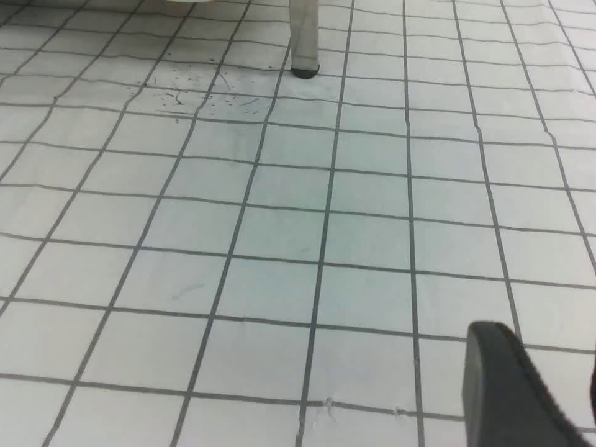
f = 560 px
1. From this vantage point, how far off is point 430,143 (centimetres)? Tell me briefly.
38.0cm, roughly.
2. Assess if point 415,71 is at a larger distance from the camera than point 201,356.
Yes
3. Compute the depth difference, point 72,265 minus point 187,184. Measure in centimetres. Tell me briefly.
That's about -4.8cm.
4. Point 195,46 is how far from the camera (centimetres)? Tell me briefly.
Depth: 47.2cm.
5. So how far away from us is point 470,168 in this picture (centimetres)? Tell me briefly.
Point 470,168 sits about 36.2cm away.
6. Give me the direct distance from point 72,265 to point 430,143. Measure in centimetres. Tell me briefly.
~23.6cm
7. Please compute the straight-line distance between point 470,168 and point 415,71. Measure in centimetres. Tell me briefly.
approx 12.6cm
